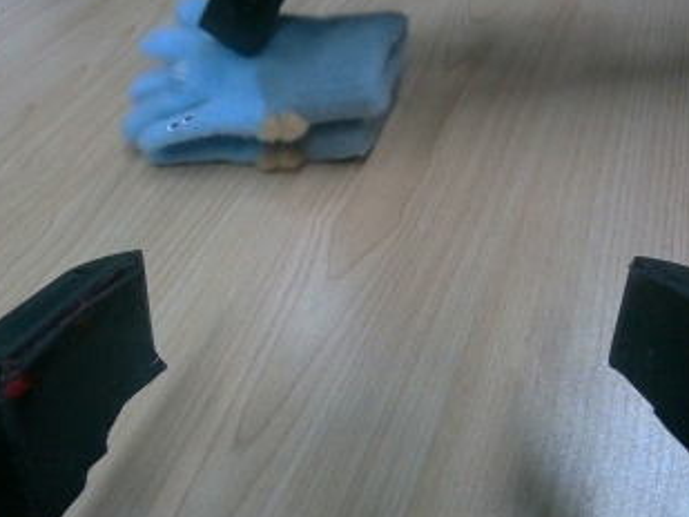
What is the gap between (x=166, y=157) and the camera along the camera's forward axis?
0.695 ft

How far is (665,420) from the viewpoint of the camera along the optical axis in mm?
80

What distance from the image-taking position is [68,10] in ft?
1.194

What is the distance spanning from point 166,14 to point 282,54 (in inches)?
7.11

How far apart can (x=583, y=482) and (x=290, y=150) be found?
149 millimetres

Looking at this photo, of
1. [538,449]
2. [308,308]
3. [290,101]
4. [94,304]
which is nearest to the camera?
[94,304]

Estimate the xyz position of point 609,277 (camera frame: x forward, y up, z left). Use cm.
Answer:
(14.7, -0.6, -8.0)

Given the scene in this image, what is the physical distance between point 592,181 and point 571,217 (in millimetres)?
20

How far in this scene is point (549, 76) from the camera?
21.6 cm

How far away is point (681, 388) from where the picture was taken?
7.6 cm

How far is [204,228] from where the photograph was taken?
0.187m

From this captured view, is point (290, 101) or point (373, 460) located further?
point (290, 101)

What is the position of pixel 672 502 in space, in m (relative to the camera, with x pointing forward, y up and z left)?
(0.108, -0.054, -0.073)

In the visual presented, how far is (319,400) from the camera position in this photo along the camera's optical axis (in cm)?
13.6

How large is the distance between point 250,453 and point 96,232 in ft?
0.389

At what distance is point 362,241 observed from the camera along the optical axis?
6.71 inches

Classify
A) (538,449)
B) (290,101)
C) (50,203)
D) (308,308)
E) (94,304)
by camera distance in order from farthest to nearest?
(50,203), (290,101), (308,308), (538,449), (94,304)

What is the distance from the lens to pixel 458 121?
0.673 ft

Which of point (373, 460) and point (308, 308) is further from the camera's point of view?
point (308, 308)

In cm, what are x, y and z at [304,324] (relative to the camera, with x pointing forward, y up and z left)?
(15.3, -2.1, 1.3)

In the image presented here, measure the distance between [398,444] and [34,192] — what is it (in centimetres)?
20.0

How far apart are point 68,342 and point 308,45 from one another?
165 mm

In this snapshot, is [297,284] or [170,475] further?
[297,284]
